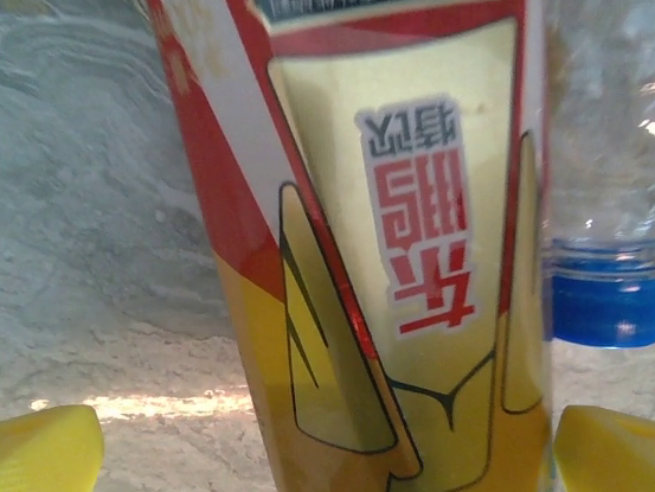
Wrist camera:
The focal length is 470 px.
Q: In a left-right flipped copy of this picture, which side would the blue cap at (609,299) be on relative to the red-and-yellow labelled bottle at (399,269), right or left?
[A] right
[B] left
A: [B]
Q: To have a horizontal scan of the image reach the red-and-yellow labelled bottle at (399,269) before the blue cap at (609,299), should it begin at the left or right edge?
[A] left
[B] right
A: [A]
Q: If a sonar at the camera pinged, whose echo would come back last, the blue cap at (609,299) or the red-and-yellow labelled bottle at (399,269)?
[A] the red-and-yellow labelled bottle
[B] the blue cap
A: [B]
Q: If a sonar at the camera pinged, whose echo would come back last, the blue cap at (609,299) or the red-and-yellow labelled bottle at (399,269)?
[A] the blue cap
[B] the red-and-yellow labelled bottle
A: [A]
